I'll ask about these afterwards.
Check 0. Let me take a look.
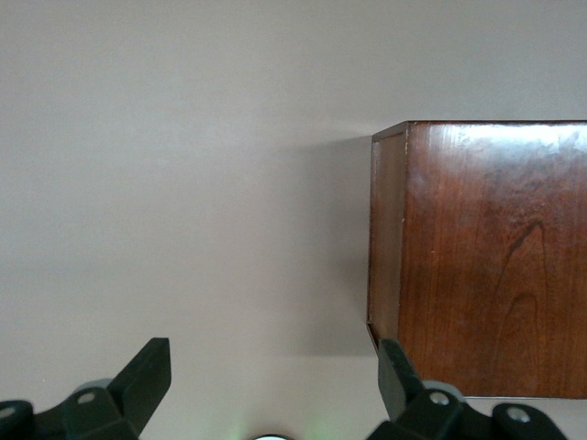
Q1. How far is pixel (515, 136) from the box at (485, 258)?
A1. Approx. 14.4 cm

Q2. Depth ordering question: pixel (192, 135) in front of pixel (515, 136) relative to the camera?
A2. No

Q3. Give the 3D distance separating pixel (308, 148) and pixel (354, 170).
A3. Approx. 8.9 cm

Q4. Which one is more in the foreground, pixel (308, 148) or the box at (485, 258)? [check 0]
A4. The box at (485, 258)

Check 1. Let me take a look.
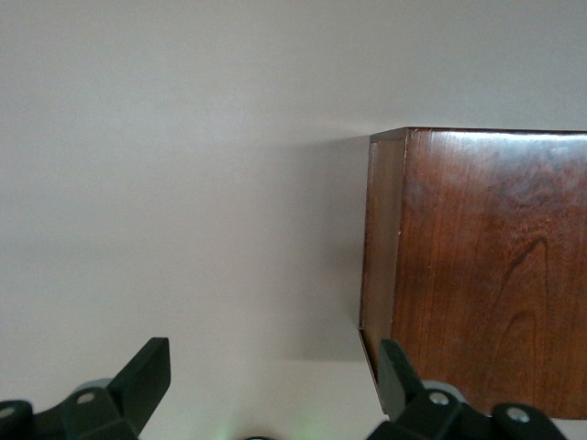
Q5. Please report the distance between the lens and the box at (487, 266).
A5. Approx. 39.9 cm

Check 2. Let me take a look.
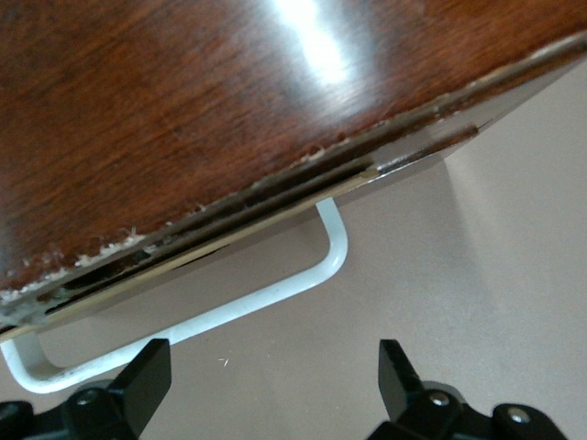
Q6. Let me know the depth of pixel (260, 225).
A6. Approx. 14.0 cm

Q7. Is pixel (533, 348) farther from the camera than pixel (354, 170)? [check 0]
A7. No

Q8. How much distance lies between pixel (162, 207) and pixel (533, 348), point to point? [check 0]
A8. Approx. 59.9 cm

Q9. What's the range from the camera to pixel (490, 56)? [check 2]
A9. Approx. 8.0 cm

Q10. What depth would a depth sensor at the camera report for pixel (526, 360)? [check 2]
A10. Approx. 27.2 cm

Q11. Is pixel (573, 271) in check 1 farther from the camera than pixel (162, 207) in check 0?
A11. No

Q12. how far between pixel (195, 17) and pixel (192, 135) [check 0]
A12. Approx. 19.1 cm

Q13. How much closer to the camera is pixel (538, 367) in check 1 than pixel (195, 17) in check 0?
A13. 16.2 cm

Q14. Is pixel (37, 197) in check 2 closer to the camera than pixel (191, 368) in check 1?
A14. Yes

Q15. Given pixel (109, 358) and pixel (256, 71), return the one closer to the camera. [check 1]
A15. Pixel (256, 71)

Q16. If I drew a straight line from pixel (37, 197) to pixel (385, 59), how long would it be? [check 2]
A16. Approx. 9.9 cm

